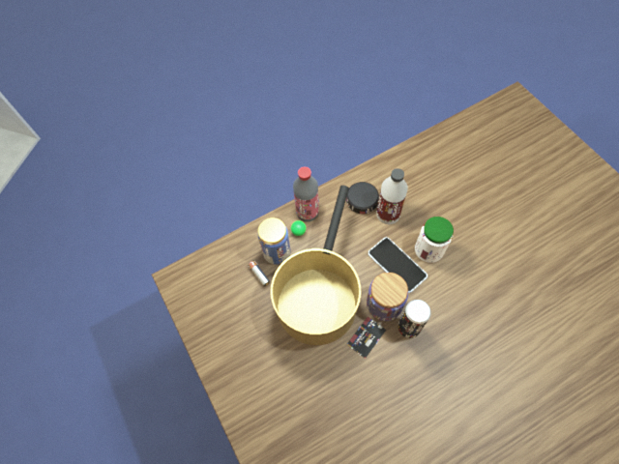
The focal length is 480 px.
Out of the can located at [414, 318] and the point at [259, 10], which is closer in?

The can located at [414, 318]

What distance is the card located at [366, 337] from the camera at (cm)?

Roughly 112.3 centimetres

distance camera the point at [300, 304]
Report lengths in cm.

Roughly 116.1 centimetres

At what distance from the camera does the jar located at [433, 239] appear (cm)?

Roughly 109.7 centimetres

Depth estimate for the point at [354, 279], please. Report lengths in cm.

Roughly 110.0 centimetres

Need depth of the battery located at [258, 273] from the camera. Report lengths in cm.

Roughly 118.4 centimetres

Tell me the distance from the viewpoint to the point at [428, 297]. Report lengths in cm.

Roughly 116.3 centimetres

